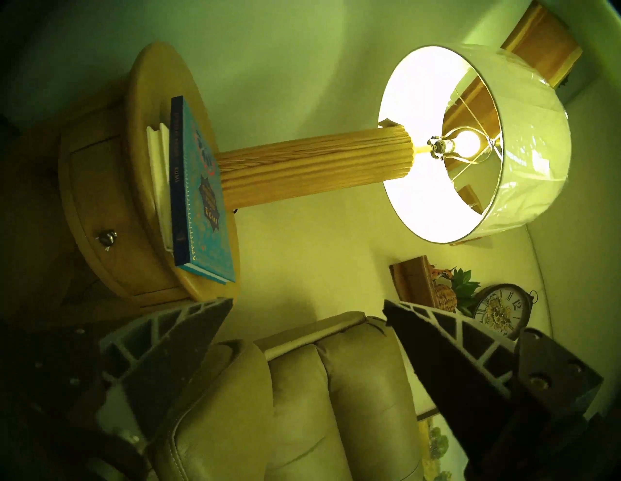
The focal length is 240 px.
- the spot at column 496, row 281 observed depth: 1361 millimeters
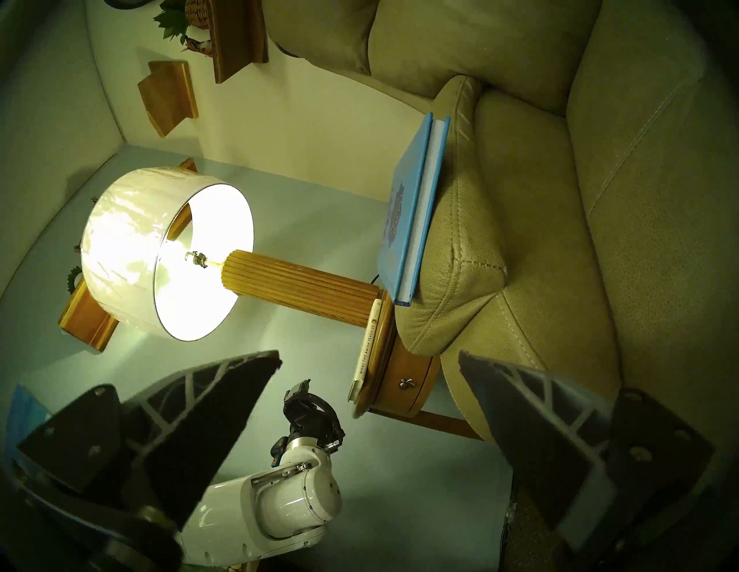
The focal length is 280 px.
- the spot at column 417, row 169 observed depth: 229 millimeters
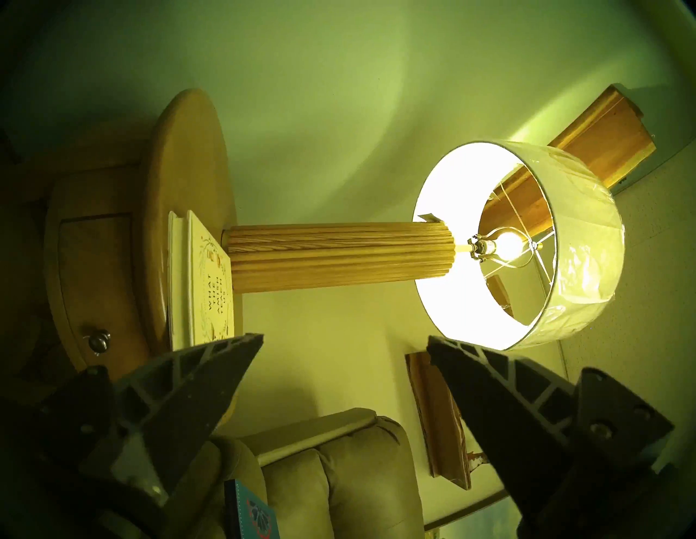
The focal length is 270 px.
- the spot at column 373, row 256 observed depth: 467 millimeters
